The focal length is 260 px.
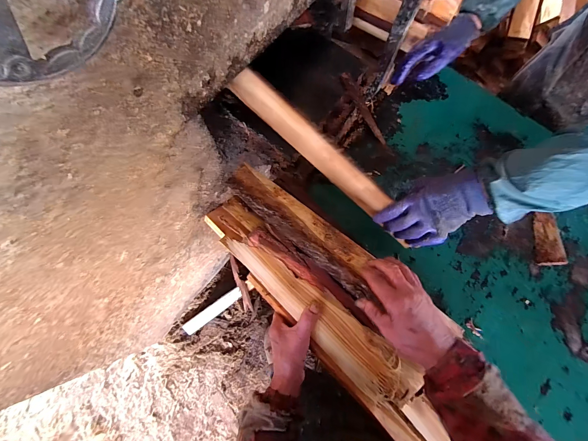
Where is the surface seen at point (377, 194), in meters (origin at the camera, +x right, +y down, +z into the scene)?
(0.152, -0.047, 0.478)

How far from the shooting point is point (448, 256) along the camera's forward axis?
1.695 ft

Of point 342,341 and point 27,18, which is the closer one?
point 27,18

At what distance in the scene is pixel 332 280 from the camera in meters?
0.430

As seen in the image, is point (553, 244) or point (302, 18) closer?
point (553, 244)

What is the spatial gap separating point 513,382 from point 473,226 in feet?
0.930

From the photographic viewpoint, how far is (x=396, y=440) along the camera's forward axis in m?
0.406

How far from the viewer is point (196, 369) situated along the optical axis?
1.181m

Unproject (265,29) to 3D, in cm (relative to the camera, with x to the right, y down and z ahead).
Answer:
(-5.0, -33.6, 46.1)

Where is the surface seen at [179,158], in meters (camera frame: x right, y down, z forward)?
(-0.216, -0.116, 0.496)

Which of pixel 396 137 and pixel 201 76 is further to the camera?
pixel 396 137

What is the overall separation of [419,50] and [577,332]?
2.059 feet

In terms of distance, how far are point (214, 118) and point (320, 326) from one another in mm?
456

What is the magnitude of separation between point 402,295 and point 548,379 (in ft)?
1.233

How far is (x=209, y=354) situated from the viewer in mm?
1190

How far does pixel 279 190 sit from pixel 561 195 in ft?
1.310

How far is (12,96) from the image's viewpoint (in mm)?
248

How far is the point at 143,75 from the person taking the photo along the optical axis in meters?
0.336

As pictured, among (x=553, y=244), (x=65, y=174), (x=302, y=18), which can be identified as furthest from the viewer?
(x=302, y=18)

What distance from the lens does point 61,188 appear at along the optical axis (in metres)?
0.343

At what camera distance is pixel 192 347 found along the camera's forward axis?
118.2 cm

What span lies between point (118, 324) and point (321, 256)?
0.631 metres

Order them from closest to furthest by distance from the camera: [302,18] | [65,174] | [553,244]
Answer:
[65,174] → [553,244] → [302,18]
